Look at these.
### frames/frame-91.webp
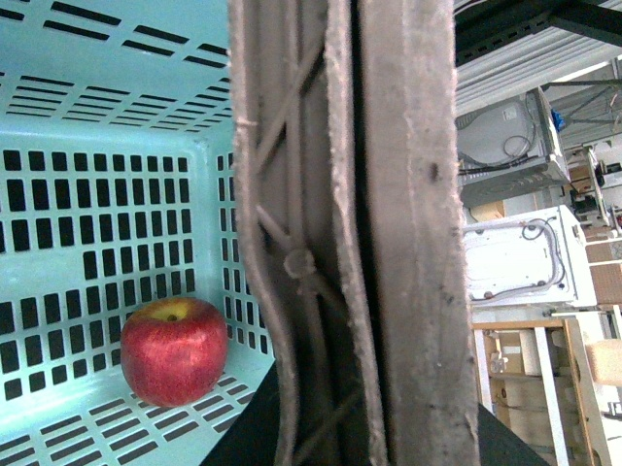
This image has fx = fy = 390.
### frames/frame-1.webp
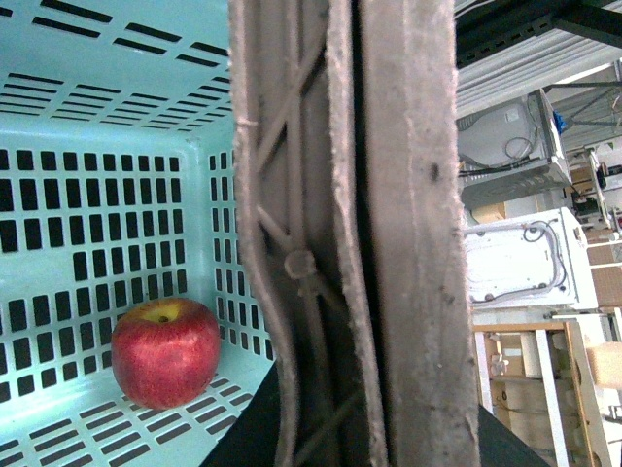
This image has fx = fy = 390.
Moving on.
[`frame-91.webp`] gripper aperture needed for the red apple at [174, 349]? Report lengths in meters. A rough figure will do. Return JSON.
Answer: {"estimate_m": 0.08}
